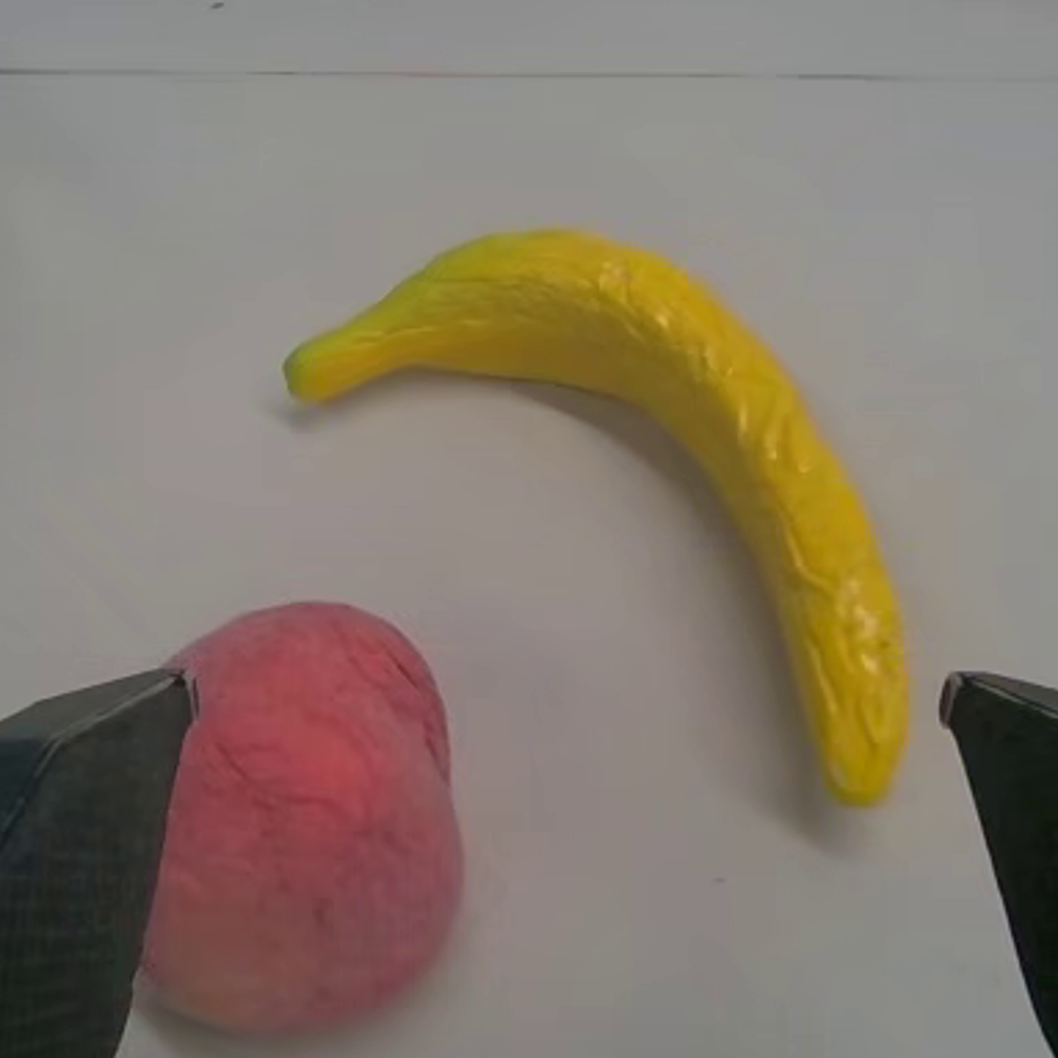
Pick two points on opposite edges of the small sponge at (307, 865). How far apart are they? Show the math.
Actual size: about 6.5 cm
Opposite edges: (291, 1031), (333, 605)
Size in the image = sqrt((333 - 291)^2 + (1031 - 605)^2) = 428 px
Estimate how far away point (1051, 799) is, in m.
0.083
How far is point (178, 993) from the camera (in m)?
0.156
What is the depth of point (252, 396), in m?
0.264
